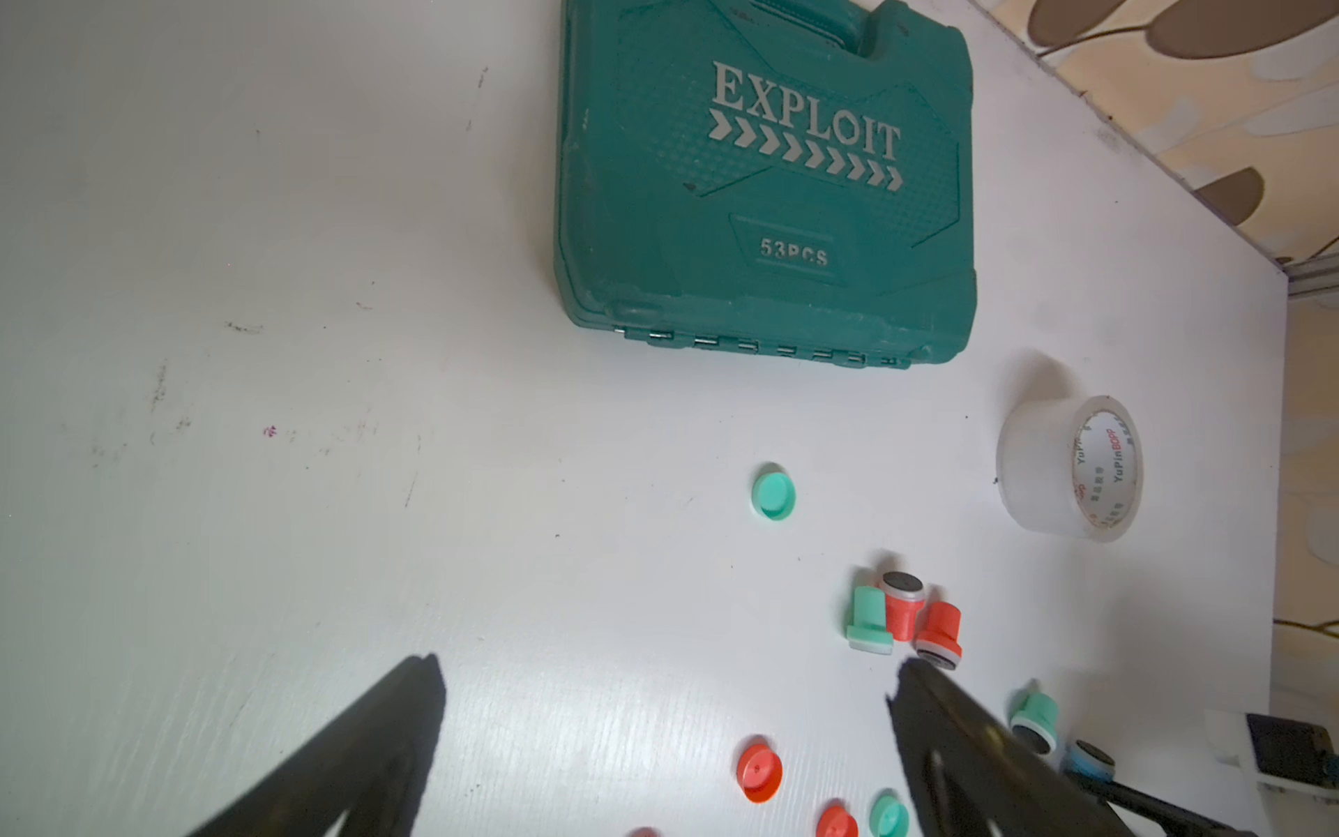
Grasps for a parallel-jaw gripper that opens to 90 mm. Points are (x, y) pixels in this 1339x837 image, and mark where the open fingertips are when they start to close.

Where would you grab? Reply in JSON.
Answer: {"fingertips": [[858, 668], [889, 550]]}

